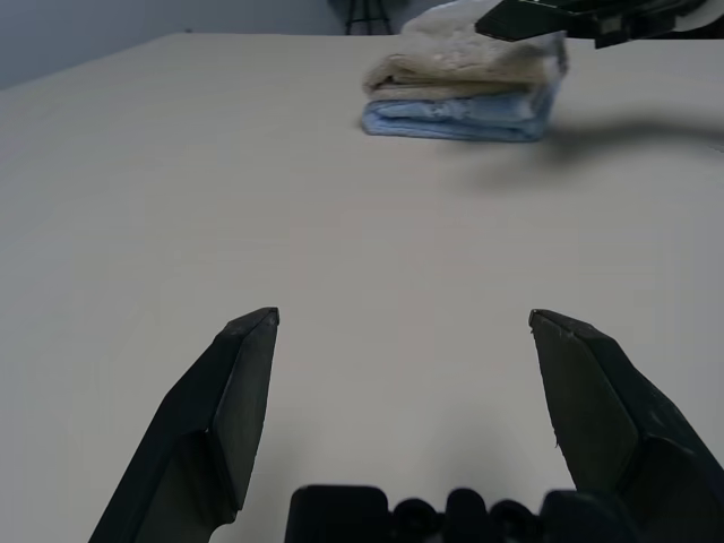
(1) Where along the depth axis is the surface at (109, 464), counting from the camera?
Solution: 20.1 centimeters
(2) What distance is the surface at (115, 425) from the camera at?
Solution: 21.7 centimeters
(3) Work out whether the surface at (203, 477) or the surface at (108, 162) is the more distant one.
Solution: The surface at (108, 162)
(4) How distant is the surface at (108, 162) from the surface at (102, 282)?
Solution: 24.3 centimeters
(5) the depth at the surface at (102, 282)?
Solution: 31.6 centimeters
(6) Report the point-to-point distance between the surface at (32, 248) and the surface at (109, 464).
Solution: 25.2 centimeters
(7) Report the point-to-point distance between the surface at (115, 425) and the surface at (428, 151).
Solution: 33.2 centimeters
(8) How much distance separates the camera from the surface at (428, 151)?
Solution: 41.9 centimeters
